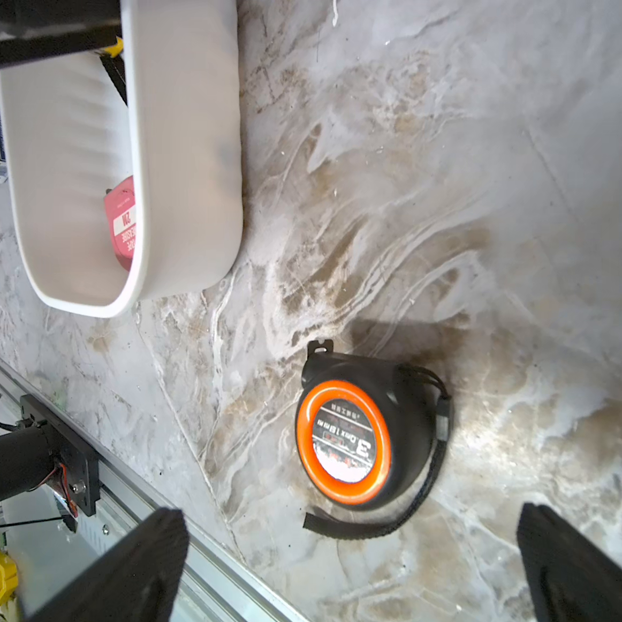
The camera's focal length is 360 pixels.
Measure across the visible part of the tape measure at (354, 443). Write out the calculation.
Actual size ≈ 6.2 cm
Opposite edges: (296, 431), (441, 462)
Size in the image = √((441 - 296)² + (462 - 431)²) = 148 px
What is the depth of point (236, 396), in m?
0.231
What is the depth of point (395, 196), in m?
0.155
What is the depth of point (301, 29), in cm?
17.3
